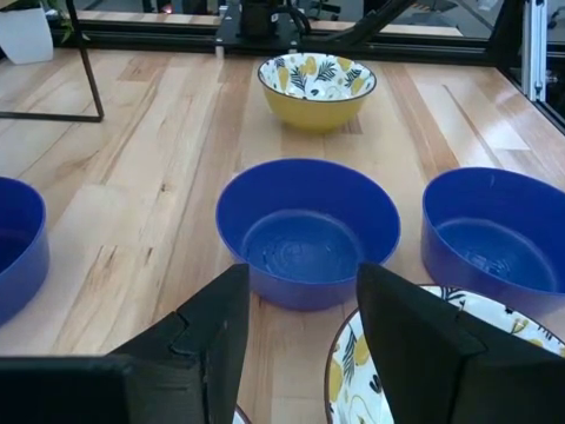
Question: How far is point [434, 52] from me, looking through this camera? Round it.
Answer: 0.58 m.

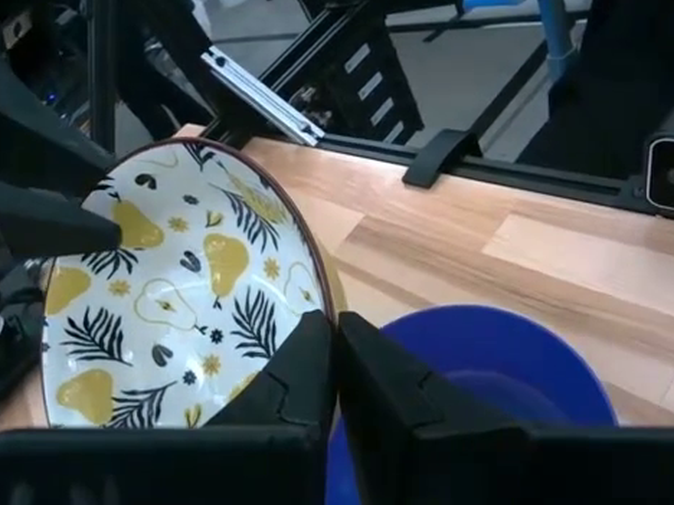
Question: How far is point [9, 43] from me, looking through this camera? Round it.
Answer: 0.19 m.

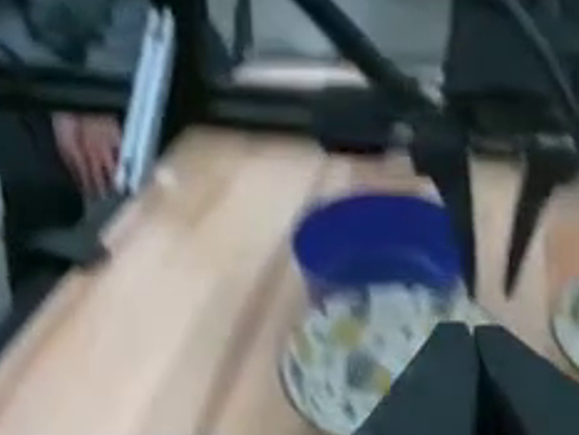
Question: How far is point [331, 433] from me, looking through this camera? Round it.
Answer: 0.40 m.

